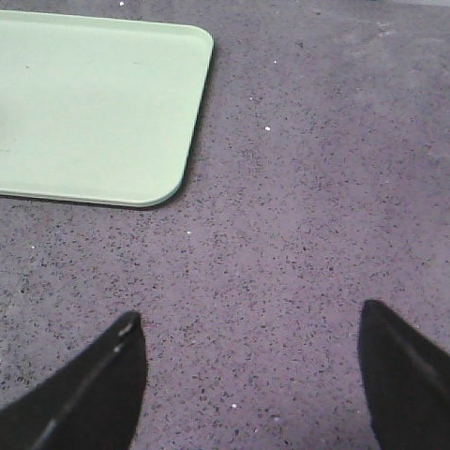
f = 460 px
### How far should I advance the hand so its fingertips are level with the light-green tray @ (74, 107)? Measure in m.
~0.37 m

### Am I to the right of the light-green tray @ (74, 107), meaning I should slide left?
Yes

